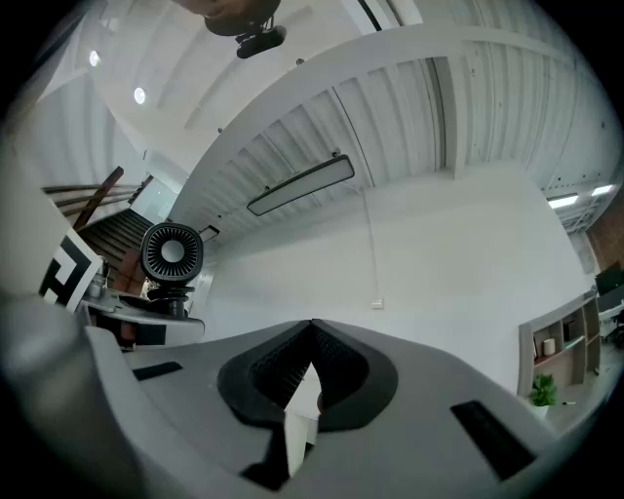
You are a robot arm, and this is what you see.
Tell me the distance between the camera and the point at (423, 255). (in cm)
96 cm
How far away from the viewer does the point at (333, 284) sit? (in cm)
127 cm
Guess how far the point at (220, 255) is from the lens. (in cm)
299 cm
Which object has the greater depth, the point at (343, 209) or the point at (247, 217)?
the point at (247, 217)
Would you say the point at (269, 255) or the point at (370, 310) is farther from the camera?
the point at (269, 255)
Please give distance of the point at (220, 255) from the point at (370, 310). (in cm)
319 cm
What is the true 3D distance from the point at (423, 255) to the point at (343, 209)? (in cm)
98 cm
